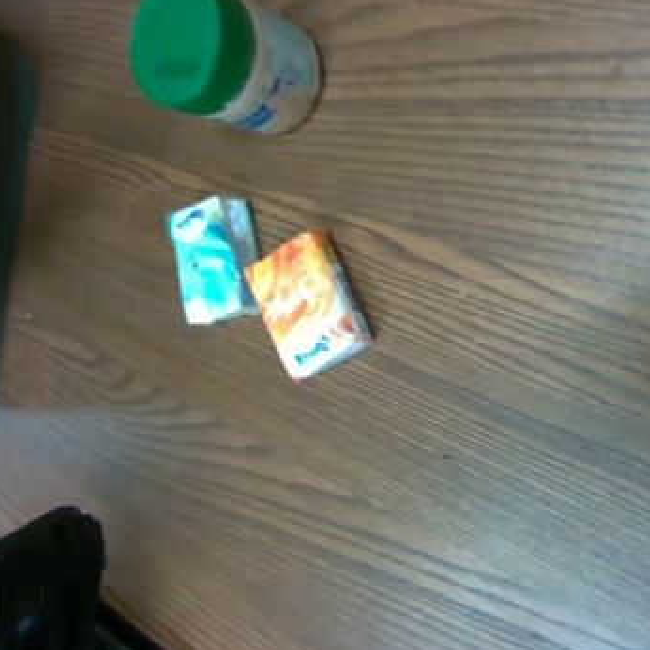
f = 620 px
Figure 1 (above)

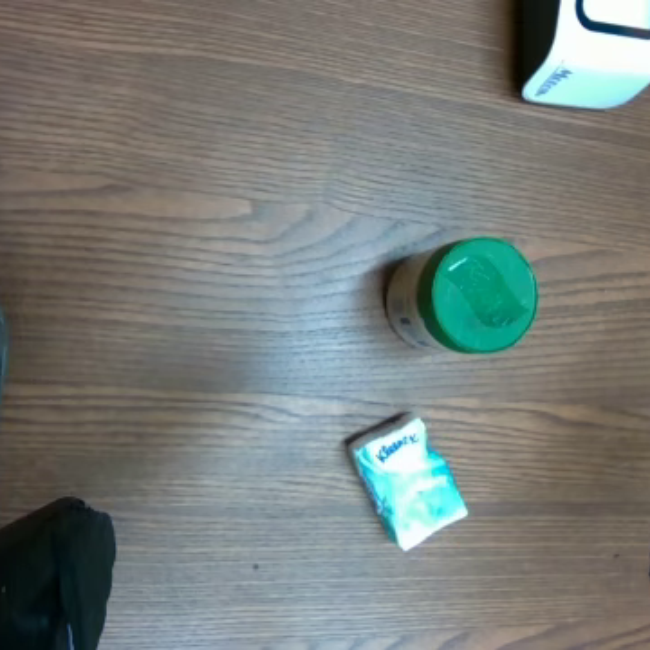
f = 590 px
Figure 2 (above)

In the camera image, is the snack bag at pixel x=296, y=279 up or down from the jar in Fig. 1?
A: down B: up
A: down
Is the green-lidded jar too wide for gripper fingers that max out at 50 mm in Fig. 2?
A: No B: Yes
B: Yes
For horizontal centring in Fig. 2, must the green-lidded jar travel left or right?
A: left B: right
A: left
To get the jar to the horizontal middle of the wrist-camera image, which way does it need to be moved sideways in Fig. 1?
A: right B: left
A: right
